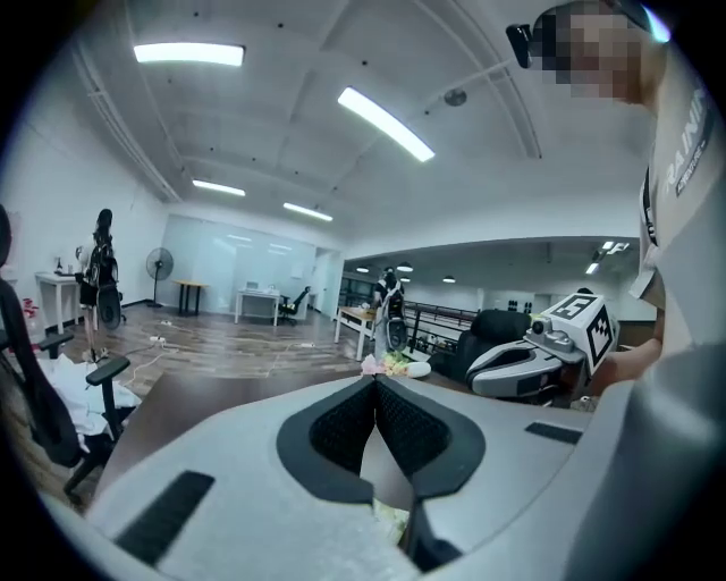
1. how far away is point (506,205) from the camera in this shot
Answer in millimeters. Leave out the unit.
1858
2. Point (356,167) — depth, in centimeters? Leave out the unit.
299.3
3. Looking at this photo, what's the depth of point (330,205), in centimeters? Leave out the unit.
459.2
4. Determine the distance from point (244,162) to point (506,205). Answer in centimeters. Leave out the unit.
511.1
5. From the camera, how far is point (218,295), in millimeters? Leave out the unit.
3538
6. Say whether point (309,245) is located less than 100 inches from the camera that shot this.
nope
